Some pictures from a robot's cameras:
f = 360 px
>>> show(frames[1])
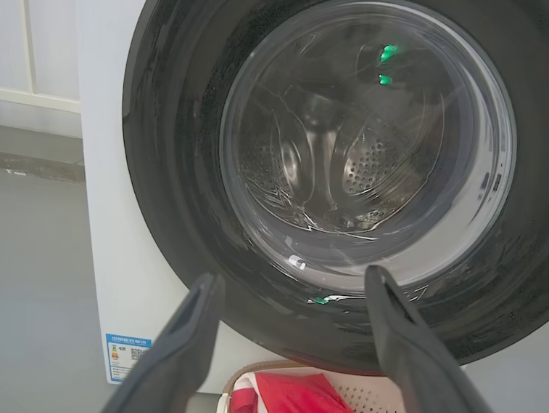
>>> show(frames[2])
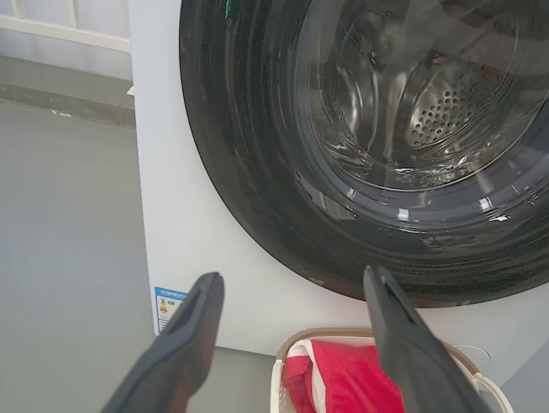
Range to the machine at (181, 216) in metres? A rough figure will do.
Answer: It's roughly 0.42 meters from the lens.
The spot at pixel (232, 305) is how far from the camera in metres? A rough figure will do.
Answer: It's 0.49 meters away.
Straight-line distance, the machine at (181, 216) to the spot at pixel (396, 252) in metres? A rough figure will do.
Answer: roughly 0.25 meters
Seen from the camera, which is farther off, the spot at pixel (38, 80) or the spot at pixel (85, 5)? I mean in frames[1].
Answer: The spot at pixel (38, 80) is the farther one.
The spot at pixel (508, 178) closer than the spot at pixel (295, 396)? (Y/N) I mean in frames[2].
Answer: Y
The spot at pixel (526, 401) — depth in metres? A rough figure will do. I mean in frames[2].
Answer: 0.53 meters or so.
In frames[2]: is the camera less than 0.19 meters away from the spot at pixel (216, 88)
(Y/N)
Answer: N
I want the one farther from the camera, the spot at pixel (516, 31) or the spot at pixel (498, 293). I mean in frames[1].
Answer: I think the spot at pixel (498, 293).
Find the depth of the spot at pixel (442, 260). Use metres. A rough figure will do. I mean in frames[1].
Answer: The spot at pixel (442, 260) sits about 0.43 meters away.
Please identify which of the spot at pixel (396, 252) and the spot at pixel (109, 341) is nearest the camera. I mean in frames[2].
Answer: That's the spot at pixel (396, 252).
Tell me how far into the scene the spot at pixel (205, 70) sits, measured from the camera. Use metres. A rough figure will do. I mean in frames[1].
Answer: Estimated at 0.34 meters.
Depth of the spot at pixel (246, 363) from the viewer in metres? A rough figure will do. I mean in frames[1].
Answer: 0.52 meters or so.
